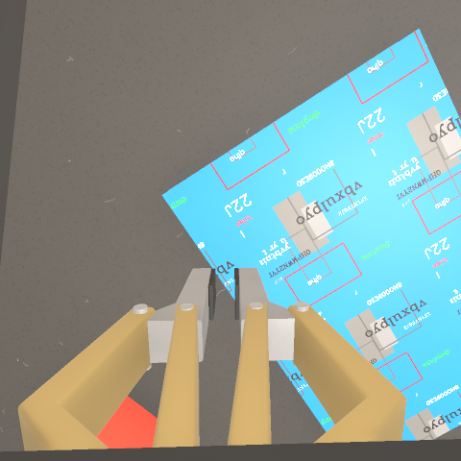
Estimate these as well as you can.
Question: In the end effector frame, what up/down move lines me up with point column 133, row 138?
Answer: up: 6.7 centimeters

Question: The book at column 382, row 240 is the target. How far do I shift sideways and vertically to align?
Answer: right: 8.8 centimeters, then up: 1.1 centimeters

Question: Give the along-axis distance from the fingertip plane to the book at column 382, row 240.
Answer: ~3.5 centimeters

